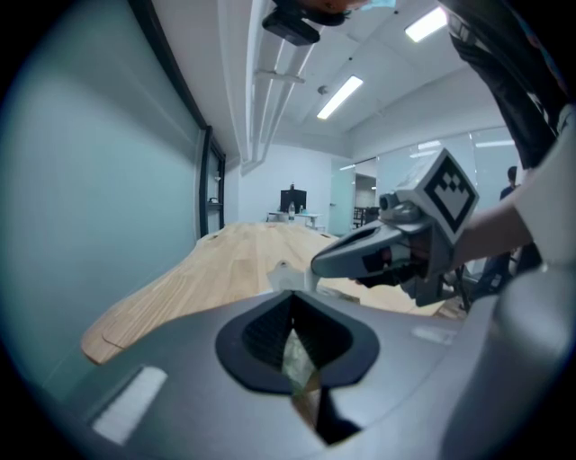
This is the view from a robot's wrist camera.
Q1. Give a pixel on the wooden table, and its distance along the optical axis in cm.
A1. column 225, row 269, 34 cm

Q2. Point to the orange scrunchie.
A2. I don't see an orange scrunchie.

